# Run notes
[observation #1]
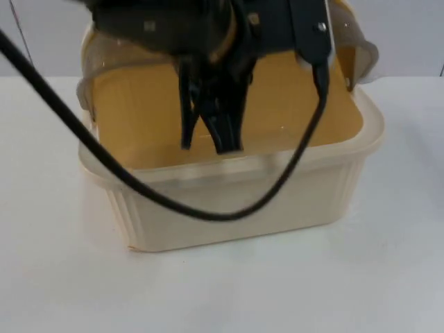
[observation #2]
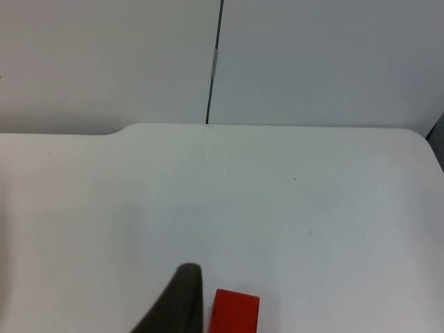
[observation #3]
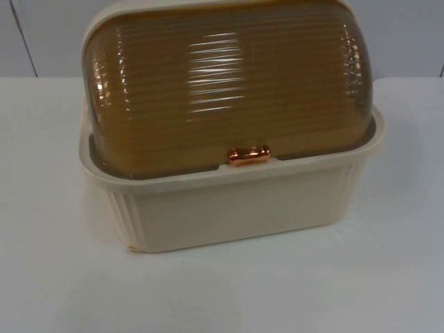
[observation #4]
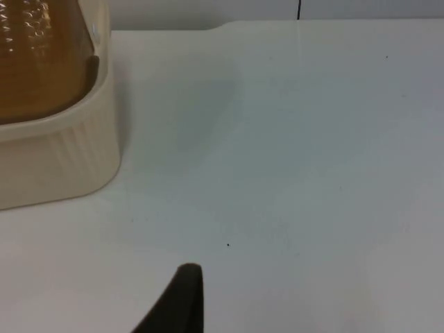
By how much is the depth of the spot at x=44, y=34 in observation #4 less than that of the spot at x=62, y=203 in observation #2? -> 18.2 centimeters
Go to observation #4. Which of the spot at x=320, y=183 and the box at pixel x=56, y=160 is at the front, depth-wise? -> The box at pixel x=56, y=160
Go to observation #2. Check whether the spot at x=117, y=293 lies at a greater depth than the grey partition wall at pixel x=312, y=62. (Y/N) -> N
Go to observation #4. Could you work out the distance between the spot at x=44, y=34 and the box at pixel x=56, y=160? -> 11.8 centimeters
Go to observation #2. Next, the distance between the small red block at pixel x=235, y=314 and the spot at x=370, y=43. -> 40.3 centimeters
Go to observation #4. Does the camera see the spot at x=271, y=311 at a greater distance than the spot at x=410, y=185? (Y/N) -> N
